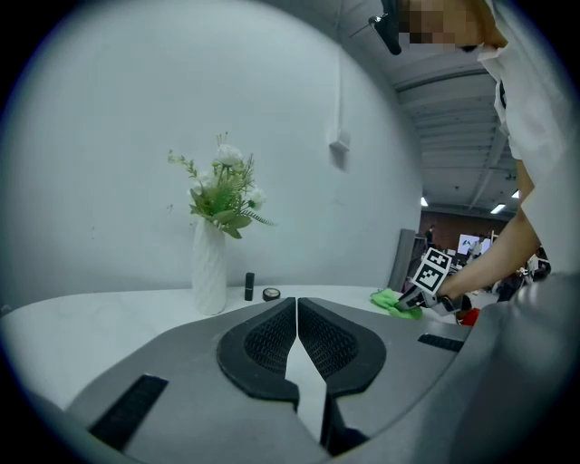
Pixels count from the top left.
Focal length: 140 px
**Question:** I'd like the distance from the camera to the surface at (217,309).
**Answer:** 249 mm

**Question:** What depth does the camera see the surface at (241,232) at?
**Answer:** 378 mm

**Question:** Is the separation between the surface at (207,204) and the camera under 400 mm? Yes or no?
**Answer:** yes

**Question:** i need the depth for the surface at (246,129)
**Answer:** 331 mm

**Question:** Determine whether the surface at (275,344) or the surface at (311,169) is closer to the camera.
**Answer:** the surface at (275,344)

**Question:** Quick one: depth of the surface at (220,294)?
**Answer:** 250 mm

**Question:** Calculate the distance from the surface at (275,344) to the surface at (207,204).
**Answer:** 232 mm

